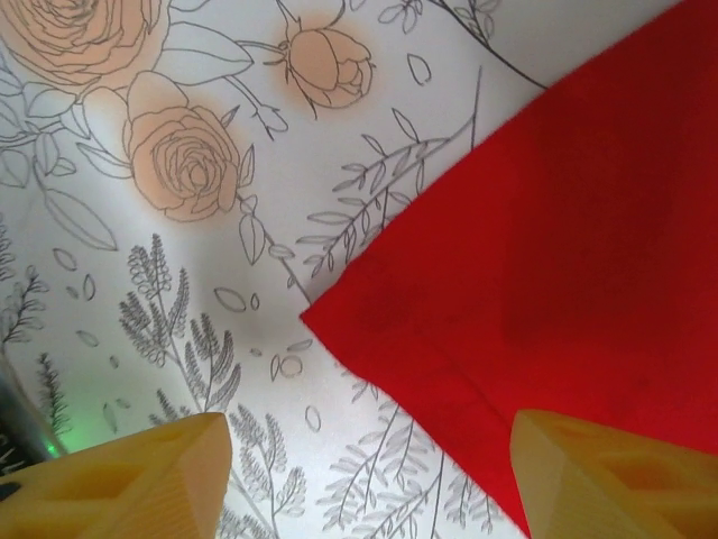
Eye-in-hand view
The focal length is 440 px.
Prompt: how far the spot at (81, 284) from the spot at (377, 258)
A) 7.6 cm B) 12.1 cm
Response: A

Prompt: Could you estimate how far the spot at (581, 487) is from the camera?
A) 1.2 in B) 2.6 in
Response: B

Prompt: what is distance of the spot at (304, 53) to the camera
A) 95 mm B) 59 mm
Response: A

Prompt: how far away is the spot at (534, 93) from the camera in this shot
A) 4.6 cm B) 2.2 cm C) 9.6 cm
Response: C

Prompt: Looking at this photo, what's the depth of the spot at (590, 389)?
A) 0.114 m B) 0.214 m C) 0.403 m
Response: A

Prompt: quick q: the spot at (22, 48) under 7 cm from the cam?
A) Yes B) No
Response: B

